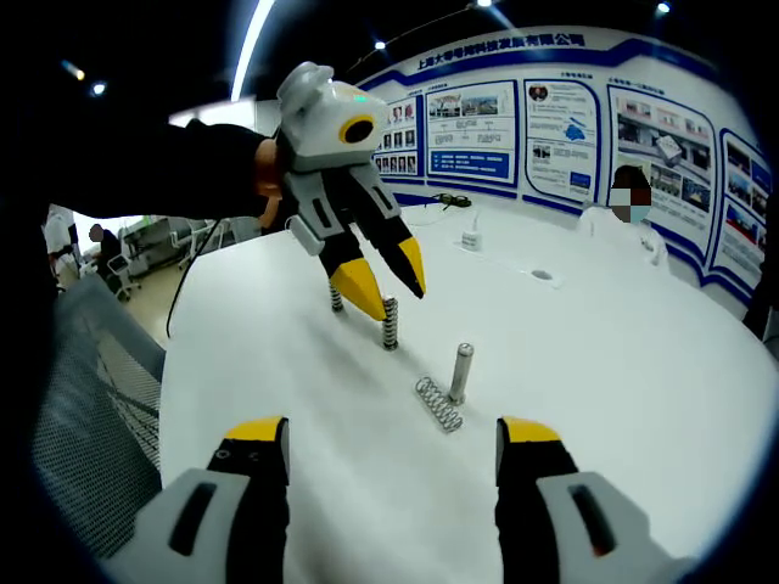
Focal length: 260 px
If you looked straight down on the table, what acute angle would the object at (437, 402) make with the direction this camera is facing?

~22 deg

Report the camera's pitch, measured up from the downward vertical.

~62 deg

